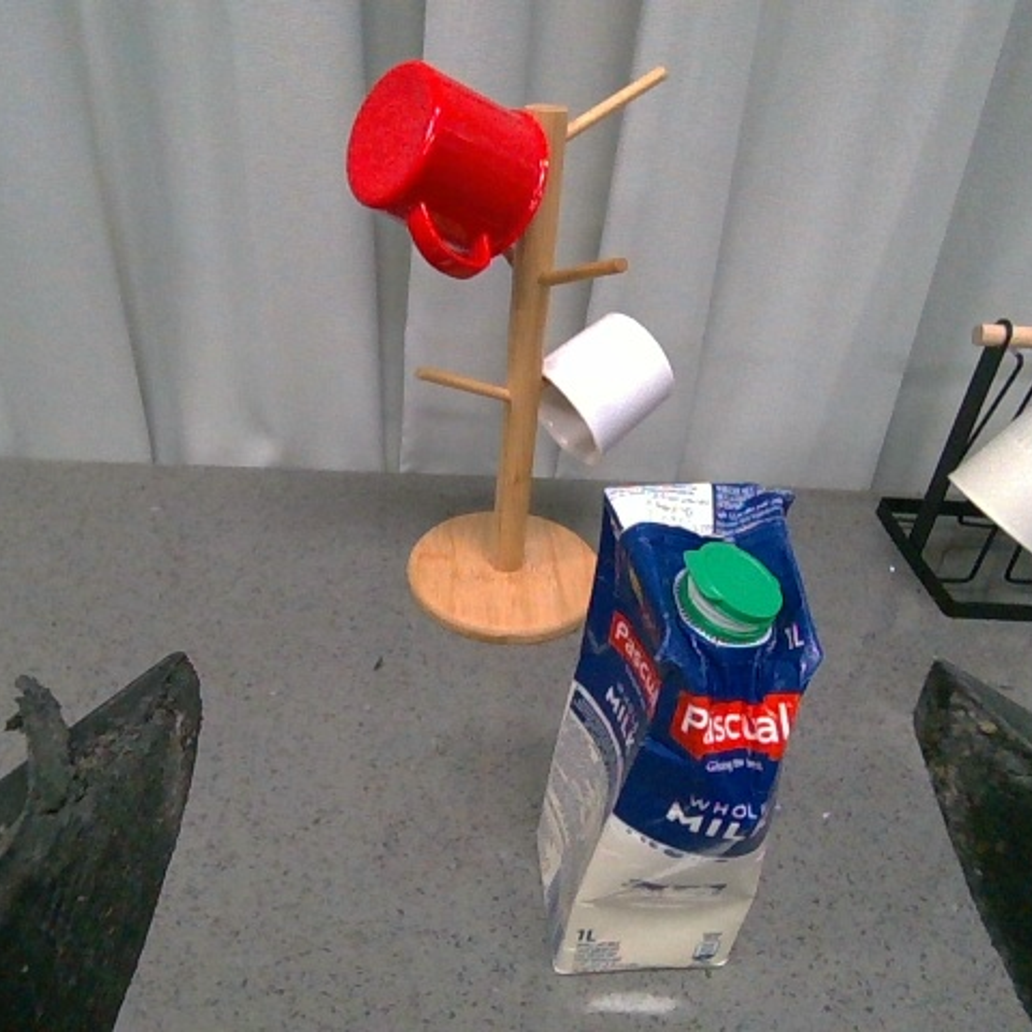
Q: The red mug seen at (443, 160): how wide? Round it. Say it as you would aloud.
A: nine centimetres
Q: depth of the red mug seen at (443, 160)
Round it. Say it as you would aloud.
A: thirty-seven centimetres
